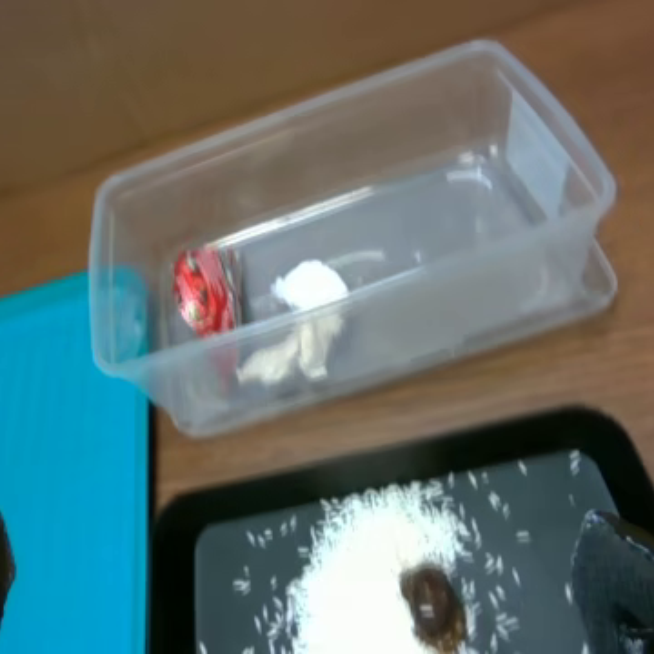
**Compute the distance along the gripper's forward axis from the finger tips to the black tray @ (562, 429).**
20.7cm.

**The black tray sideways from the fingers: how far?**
Right: 15.3cm.

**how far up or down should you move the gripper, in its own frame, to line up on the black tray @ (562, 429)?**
Down: 12.1cm.

